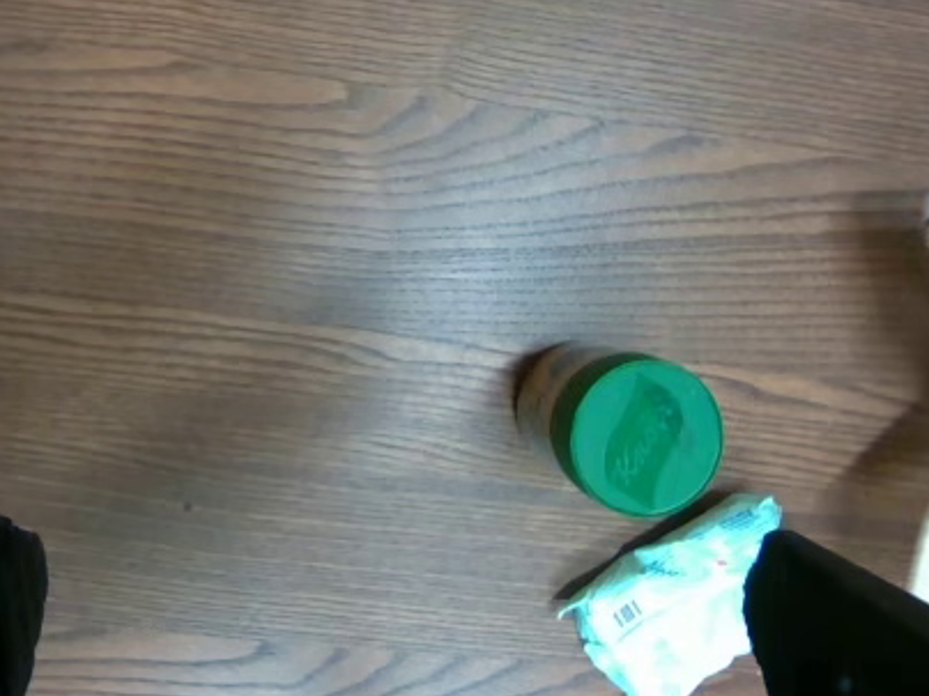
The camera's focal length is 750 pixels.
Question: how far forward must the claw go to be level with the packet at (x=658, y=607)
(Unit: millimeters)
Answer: approx. 194 millimeters

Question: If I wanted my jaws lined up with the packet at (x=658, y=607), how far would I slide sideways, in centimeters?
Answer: 13.4 centimeters to the right

